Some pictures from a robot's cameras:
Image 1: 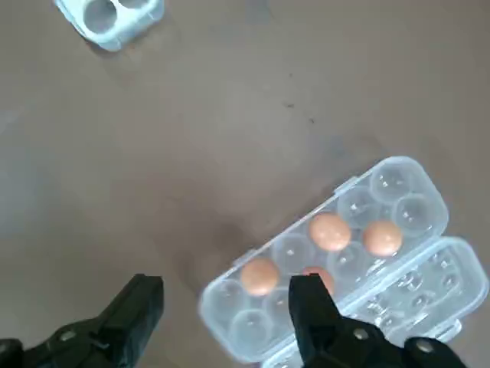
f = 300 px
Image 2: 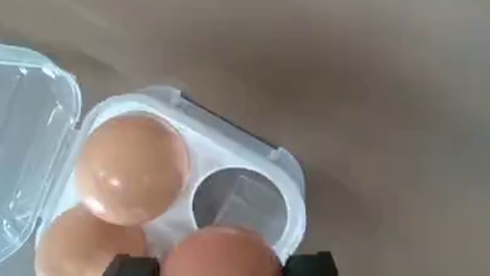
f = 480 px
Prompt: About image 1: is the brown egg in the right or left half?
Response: right

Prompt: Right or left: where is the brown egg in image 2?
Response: left

